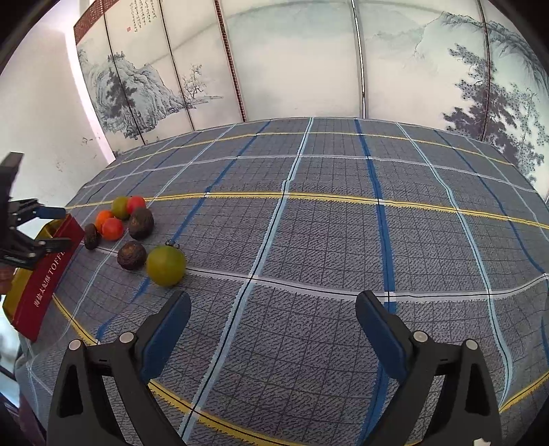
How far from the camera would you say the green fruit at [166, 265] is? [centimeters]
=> 15.3
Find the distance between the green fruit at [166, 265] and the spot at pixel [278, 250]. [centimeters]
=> 9.5
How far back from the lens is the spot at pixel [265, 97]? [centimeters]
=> 72.7
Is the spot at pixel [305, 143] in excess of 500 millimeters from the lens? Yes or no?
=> no
